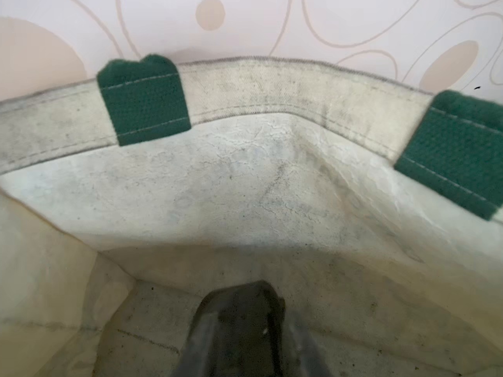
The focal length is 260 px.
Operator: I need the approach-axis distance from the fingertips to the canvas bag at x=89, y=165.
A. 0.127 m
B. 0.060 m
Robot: B
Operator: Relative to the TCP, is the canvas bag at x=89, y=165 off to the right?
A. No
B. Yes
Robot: A
